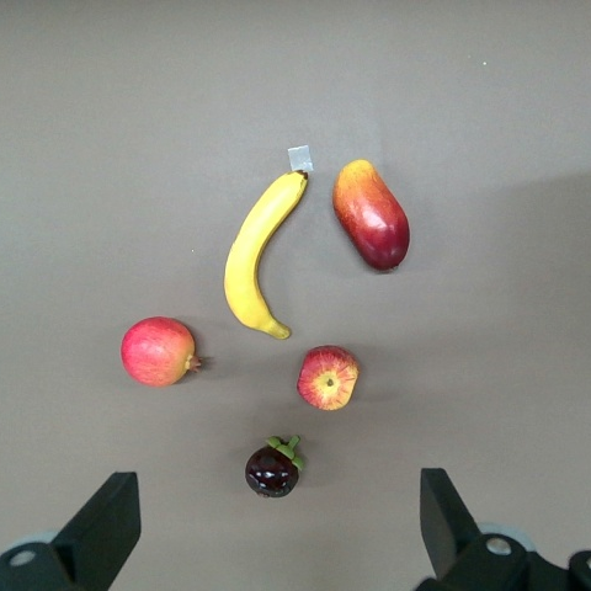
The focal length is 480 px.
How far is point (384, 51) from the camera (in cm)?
52.0
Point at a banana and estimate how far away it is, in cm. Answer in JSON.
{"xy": [254, 254], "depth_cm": 51.9}
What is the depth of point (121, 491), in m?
0.136
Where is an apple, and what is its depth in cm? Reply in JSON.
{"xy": [328, 377], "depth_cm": 50.4}
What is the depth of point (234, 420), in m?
0.577
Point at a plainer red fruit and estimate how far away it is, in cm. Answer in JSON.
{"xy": [158, 352], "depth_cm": 50.4}
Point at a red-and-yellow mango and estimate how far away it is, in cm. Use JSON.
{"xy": [371, 216], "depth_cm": 48.9}
